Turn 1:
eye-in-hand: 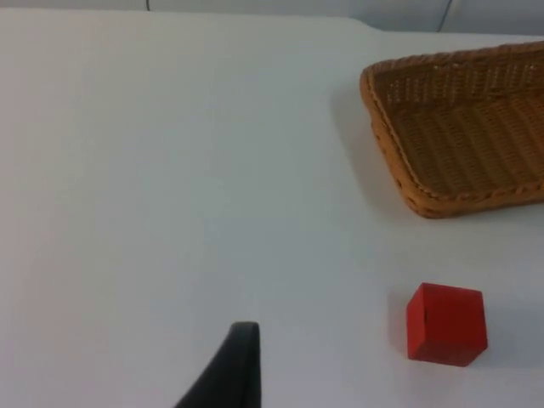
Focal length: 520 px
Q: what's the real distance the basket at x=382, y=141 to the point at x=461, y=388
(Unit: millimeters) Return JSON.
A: {"value_mm": 234}
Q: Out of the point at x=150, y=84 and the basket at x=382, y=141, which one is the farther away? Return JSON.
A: {"value": "point at x=150, y=84"}
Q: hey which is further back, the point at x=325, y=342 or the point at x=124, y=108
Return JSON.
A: {"value": "point at x=124, y=108"}
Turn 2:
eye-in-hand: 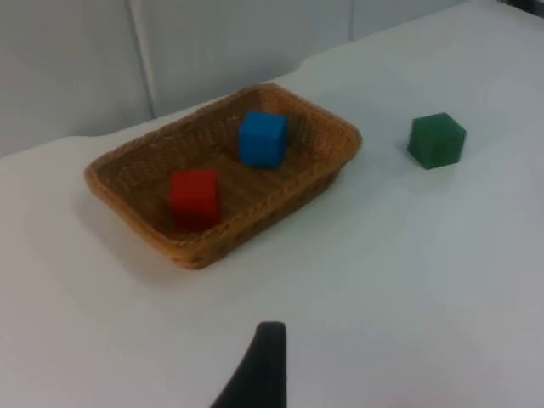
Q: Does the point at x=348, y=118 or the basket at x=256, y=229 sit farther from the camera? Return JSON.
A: {"value": "point at x=348, y=118"}
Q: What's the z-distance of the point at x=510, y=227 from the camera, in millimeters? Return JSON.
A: {"value_mm": 599}
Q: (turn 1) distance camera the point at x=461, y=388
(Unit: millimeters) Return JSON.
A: {"value_mm": 428}
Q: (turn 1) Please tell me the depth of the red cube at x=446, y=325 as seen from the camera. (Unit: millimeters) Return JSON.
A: {"value_mm": 407}
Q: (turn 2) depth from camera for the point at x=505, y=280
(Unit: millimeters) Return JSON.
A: {"value_mm": 541}
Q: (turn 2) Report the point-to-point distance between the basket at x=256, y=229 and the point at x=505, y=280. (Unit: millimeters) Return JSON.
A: {"value_mm": 265}
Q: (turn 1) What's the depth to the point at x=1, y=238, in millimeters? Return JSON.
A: {"value_mm": 475}
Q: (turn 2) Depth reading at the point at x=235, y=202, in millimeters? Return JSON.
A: {"value_mm": 617}
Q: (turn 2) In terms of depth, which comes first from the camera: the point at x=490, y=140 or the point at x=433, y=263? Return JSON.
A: {"value": "point at x=433, y=263"}
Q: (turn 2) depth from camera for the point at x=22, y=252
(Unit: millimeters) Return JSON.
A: {"value_mm": 572}
